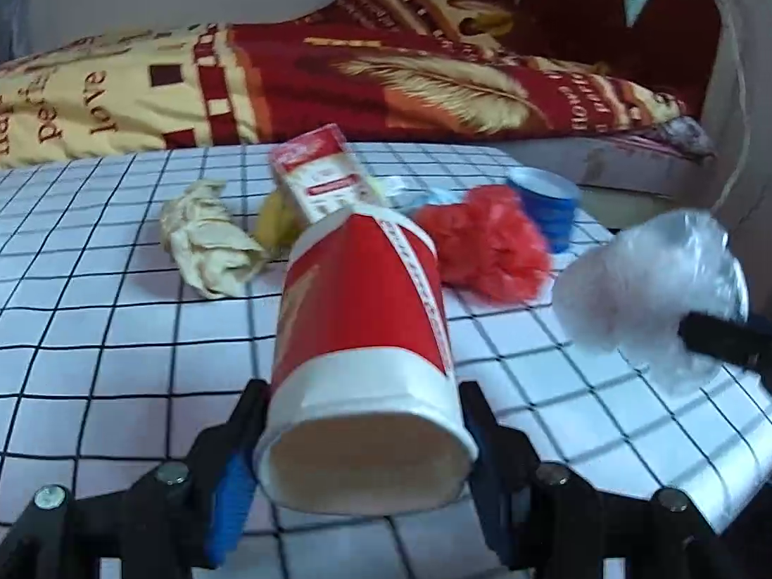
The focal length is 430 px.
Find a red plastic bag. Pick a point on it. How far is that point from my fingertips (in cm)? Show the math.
Where the fingertips would meet: at (358, 394), depth ≈ 13.1 cm
Red plastic bag: at (491, 250), depth ≈ 26.7 cm
Ahead = object depth - fingertip depth = 26.7 - 13.1 = 13.6 cm
Right of the fingertips ≈ 8.5 cm
Down from the fingertips ≈ -5.5 cm
Total distance = √(ahead² + right² + down²) = √(13.6² + 8.5² + (-5.5)²) = 17.0 cm
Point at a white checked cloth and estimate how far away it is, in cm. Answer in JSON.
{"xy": [6, 333], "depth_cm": 20.8}
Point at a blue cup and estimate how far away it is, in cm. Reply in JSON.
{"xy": [549, 200], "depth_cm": 32.1}
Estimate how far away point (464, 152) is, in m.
0.548
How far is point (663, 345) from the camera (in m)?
0.140
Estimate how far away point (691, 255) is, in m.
0.131
